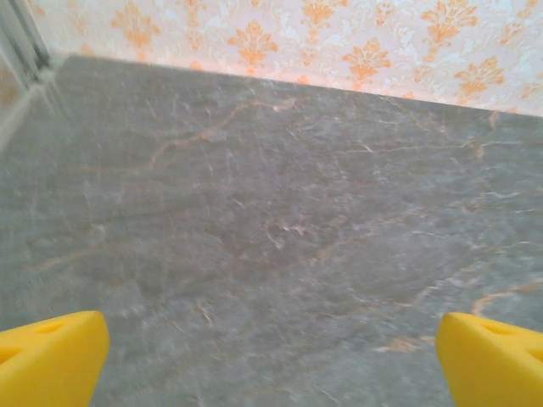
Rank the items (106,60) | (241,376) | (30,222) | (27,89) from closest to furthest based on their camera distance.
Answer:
(241,376)
(30,222)
(27,89)
(106,60)

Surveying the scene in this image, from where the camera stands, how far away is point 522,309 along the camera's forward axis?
0.28 m

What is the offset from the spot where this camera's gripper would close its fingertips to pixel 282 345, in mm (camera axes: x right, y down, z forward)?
(10, 71, 156)

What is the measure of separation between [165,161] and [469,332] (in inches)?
12.14

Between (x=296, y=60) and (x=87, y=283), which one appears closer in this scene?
(x=87, y=283)

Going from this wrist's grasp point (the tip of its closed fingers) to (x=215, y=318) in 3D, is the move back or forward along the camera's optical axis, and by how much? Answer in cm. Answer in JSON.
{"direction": "forward", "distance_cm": 16.2}

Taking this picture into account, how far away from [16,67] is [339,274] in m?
0.45

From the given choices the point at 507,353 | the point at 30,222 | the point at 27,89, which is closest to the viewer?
the point at 507,353

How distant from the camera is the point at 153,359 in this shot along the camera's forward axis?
23.5 cm

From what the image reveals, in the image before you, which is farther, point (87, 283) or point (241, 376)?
point (87, 283)

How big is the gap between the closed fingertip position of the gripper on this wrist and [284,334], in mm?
173

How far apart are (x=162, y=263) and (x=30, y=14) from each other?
361 millimetres

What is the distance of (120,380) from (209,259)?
106 millimetres

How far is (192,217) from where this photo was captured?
30.3 centimetres

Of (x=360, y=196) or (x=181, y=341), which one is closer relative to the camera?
(x=181, y=341)

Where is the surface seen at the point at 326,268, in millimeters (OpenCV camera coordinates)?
(51, 55, 288)

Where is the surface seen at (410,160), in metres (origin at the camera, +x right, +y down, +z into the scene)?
(0.160, -0.049, 0.372)

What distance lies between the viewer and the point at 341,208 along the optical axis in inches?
12.83

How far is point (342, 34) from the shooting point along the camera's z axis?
385 mm

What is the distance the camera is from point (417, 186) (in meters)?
0.35

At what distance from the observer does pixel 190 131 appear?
1.195 feet

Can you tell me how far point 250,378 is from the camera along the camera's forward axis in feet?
0.77

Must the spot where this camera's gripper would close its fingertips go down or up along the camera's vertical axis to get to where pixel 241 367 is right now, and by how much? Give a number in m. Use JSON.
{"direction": "down", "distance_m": 0.082}

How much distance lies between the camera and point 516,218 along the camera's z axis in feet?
1.11

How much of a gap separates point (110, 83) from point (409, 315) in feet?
1.32

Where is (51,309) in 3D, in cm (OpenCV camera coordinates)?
(-16.2, 7.9, 24.8)

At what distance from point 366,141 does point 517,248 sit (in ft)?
0.60
